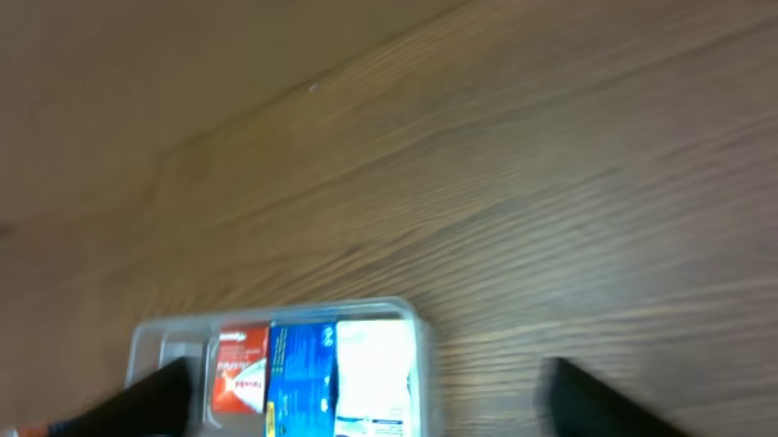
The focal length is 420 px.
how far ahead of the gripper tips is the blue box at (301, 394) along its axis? 22.8 centimetres
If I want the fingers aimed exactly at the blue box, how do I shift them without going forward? Left: 6.4 centimetres, down: 24.4 centimetres
